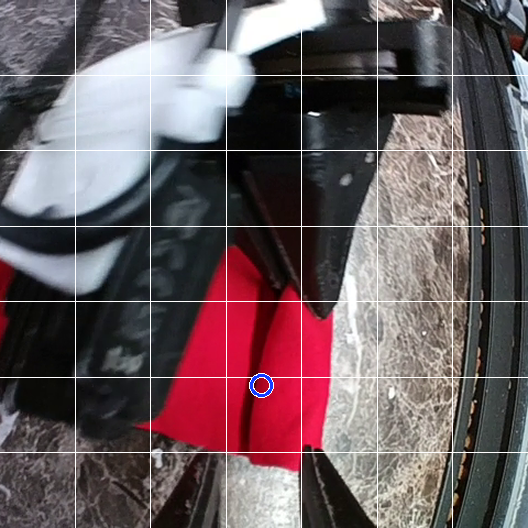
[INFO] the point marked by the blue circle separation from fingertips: 4.2 cm
